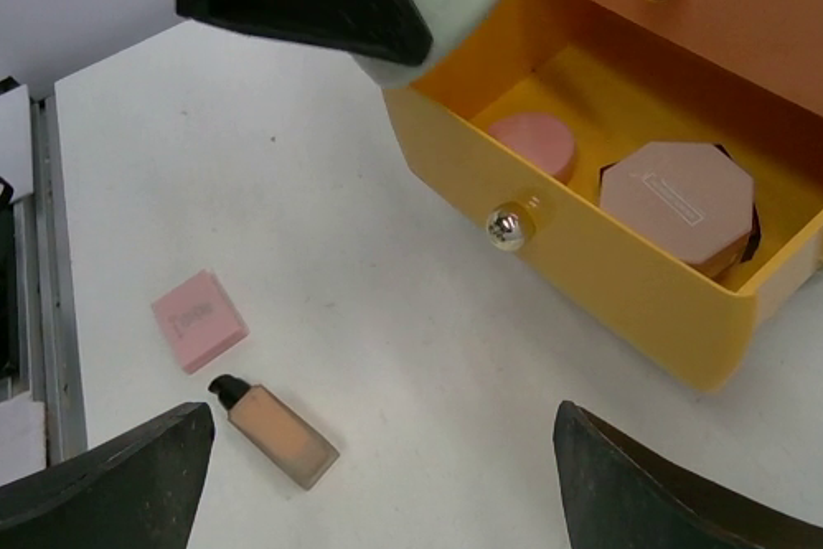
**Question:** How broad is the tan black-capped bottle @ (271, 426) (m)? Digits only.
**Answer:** 0.03

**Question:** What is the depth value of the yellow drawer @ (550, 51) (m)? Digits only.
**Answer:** 0.40

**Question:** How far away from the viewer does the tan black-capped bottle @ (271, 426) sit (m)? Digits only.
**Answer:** 0.41

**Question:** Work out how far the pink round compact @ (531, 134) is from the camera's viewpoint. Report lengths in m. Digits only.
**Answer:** 0.36

